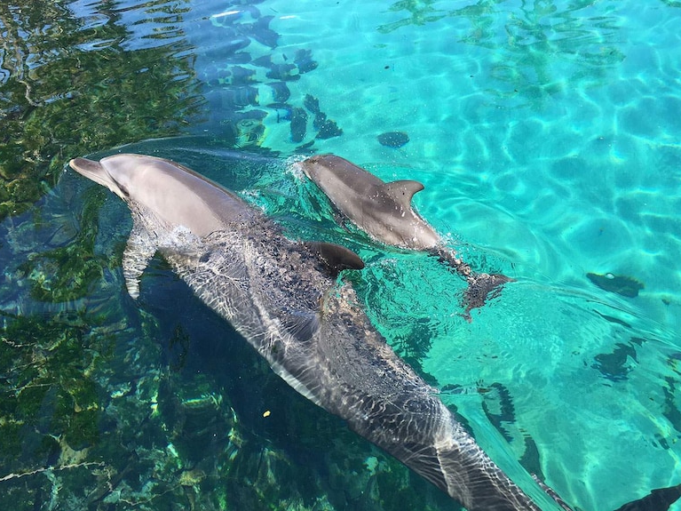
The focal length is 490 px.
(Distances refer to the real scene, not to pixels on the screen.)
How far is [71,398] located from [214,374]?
3.86 feet

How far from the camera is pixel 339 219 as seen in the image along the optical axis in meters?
6.29

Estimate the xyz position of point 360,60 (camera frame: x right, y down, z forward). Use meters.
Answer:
(0.41, -3.95, 10.05)

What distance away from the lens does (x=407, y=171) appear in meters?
7.26

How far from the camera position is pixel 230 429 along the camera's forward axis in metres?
4.02

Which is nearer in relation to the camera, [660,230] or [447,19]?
[660,230]

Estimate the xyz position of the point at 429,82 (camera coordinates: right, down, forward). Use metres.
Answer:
(1.64, -3.20, 9.19)

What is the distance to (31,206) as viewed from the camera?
5.99 metres

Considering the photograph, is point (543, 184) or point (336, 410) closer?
point (336, 410)

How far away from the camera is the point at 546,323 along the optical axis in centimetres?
479

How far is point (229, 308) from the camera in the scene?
4.78 m

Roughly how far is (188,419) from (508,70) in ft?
27.2

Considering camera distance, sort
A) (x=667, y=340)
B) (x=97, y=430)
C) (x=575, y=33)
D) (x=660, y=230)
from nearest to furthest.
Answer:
(x=97, y=430) < (x=667, y=340) < (x=660, y=230) < (x=575, y=33)

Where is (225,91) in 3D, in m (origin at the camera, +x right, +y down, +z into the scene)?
(-2.14, -3.05, 9.18)

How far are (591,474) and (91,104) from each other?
877 cm

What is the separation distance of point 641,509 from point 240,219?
4.17 m

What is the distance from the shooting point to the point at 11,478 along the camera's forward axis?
141 inches

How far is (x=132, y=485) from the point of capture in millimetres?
3621

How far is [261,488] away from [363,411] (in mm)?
973

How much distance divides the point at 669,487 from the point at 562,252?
293 centimetres

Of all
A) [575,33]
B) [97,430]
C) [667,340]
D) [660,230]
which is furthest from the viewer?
[575,33]

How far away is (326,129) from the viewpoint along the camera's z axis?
27.2ft
